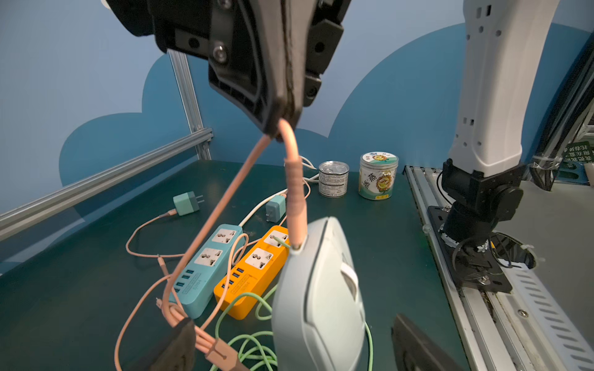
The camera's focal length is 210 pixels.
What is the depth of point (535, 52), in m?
0.209
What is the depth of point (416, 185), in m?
0.531
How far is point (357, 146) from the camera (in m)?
0.637
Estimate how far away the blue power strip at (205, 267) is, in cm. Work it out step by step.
Real size ~ 14.5 cm
Edges: (183, 307), (231, 224)
Apparent size = sqrt((231 - 183)**2 + (307 - 224)**2) = 96 px
Distance = focal length * real size / apparent size = 210 * 14.5 / 96 = 31.7 cm
